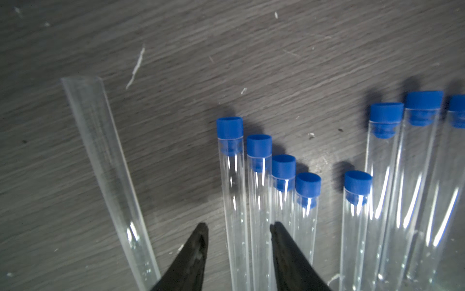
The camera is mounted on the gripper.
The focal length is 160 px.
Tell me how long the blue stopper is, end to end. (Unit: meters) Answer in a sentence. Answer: A ruler laid along the blue stopper would read about 0.023 metres.
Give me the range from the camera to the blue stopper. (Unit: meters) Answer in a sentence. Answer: From the lens, the blue stopper is about 0.089 metres away.
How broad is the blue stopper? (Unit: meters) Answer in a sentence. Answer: A grasp on the blue stopper requires a jaw opening of about 0.014 metres.
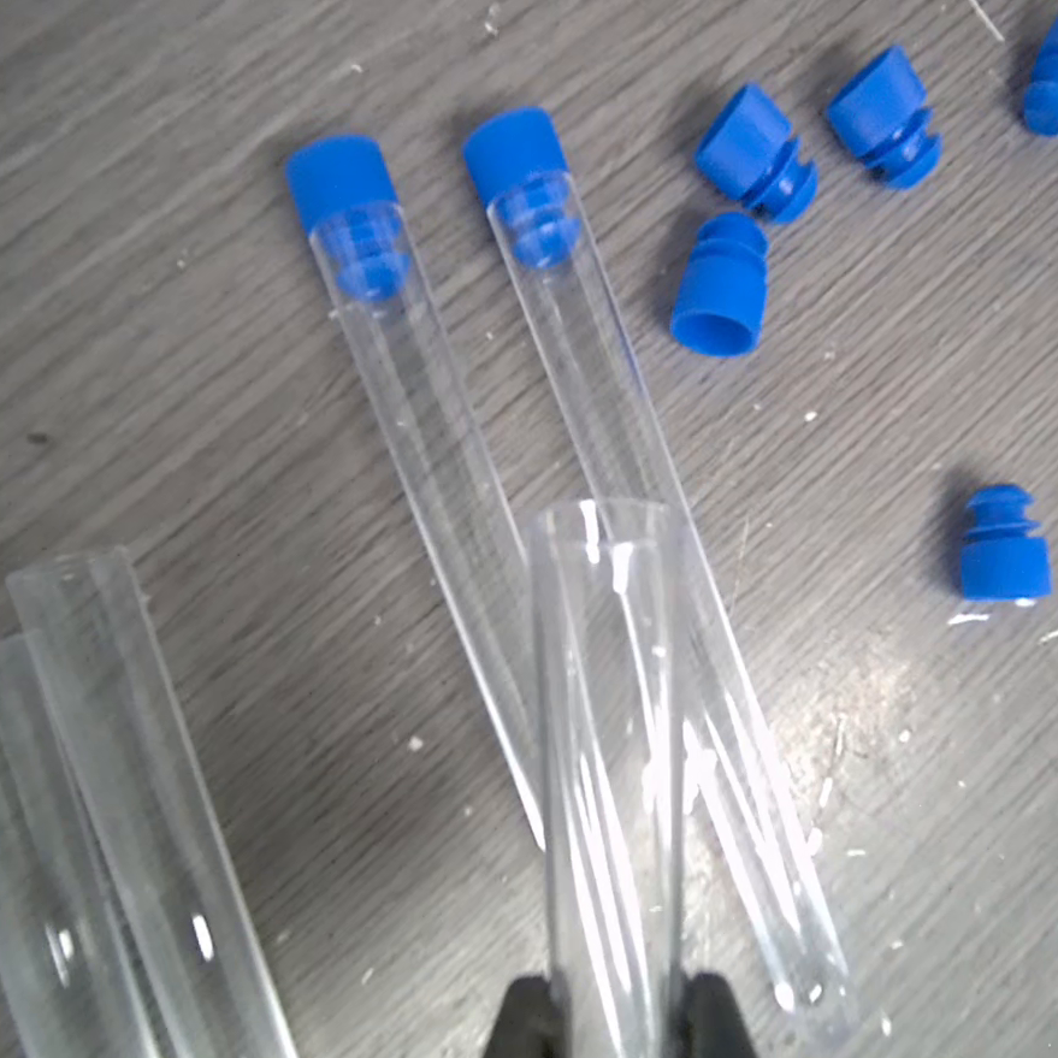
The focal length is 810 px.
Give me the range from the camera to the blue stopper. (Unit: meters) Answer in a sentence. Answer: From the lens, the blue stopper is about 0.123 metres away.
